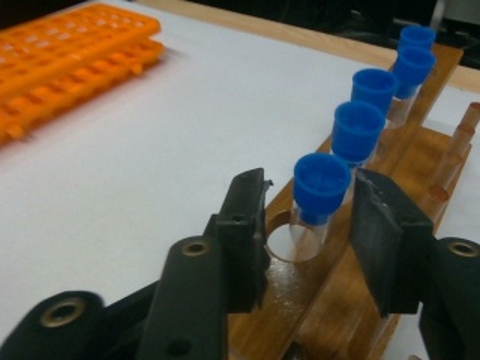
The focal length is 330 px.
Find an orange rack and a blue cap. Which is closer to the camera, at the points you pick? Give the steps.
Orange rack: pixel (35, 68), depth ≈ 29.8 cm
Blue cap: pixel (360, 120), depth ≈ 9.9 cm
Depths: 9.9 < 29.8
Answer: blue cap
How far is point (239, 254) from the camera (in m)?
0.075
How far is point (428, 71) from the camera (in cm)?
14.1
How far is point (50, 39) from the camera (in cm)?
33.9
